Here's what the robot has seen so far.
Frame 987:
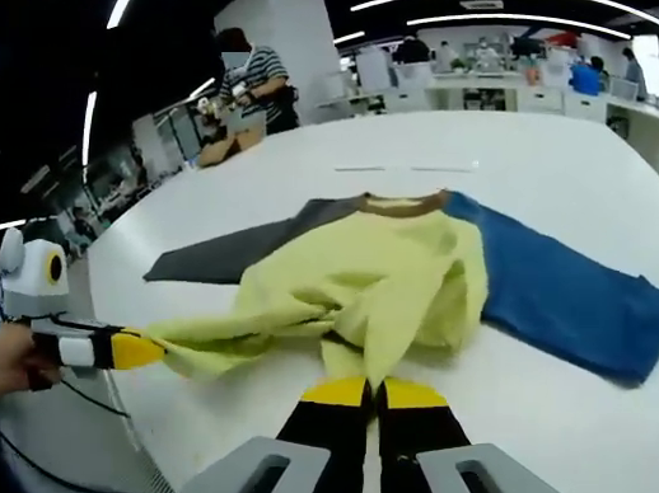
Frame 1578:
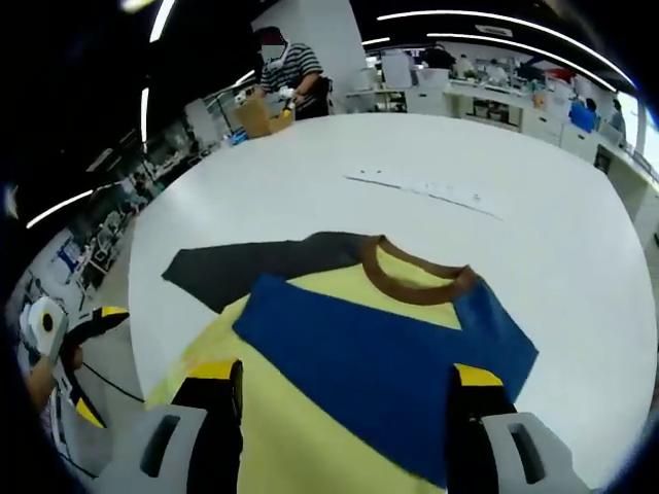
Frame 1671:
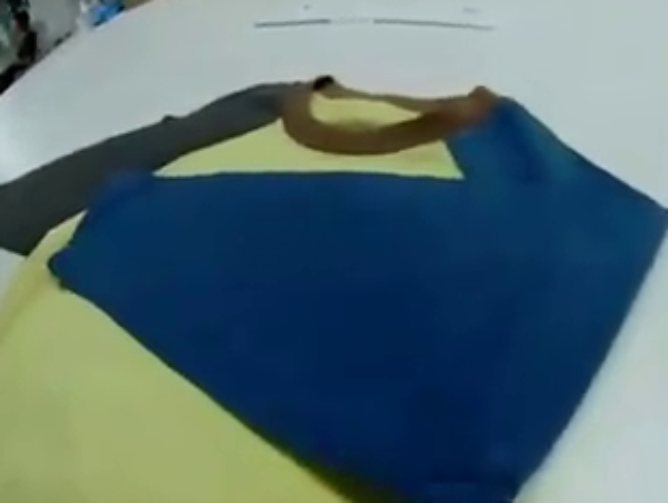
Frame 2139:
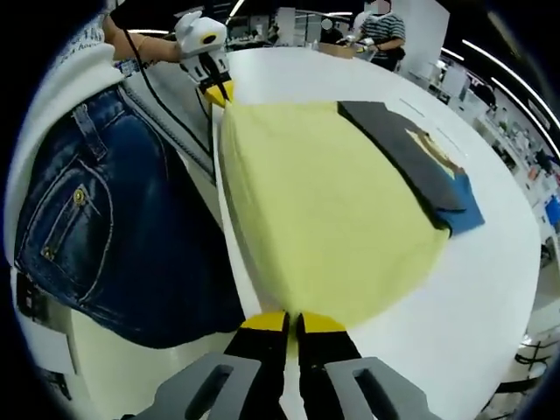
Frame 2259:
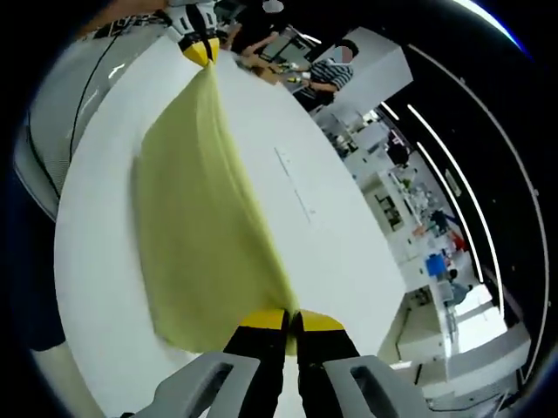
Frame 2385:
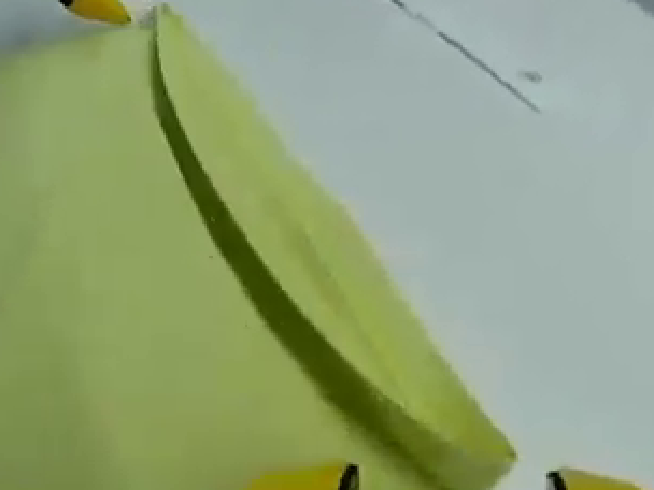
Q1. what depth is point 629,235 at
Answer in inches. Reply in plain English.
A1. The camera is separated from point 629,235 by 8.9 inches.

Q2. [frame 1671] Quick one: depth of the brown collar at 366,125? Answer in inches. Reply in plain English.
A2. The brown collar at 366,125 appears at a camera distance of 9.7 inches.

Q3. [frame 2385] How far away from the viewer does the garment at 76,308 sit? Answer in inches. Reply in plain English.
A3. In camera coordinates, the garment at 76,308 has a depth of 6.4 inches.

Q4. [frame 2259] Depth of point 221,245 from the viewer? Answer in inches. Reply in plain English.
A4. From the lens, point 221,245 is about 5.3 inches away.

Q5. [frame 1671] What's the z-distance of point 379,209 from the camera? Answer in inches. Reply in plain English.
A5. From the look of it, point 379,209 is 7.6 inches from the camera.

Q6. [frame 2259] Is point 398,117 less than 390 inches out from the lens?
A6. Yes

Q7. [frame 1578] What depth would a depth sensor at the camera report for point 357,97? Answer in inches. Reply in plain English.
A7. The estimated depth of point 357,97 from the camera is 79.9 inches.

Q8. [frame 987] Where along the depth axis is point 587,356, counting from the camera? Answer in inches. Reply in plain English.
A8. From the lens, point 587,356 is about 4.7 inches away.

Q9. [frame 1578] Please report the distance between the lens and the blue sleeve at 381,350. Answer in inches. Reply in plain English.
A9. The blue sleeve at 381,350 has a depth from the camera of 7.4 inches.

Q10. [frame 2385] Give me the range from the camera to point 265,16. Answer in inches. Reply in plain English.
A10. Point 265,16 appears at a camera distance of 13.2 inches.

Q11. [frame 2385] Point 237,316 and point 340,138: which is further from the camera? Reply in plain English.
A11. Seen from the camera, of point 237,316 and point 340,138 the further one is point 340,138.

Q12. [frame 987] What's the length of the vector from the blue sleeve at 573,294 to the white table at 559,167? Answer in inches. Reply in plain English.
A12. distance from the blue sleeve at 573,294 to the white table at 559,167 is roughly 13.0 inches

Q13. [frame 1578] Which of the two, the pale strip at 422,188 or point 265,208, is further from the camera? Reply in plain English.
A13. Of the pale strip at 422,188 and point 265,208, the more distant from the viewpoint is point 265,208.

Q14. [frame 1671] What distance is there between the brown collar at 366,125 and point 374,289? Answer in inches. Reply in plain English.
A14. The direct distance between the brown collar at 366,125 and point 374,289 works out to 4.6 inches.

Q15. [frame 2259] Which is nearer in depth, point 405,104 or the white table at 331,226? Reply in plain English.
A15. Between point 405,104 and the white table at 331,226, the one that comes first in depth is the white table at 331,226.

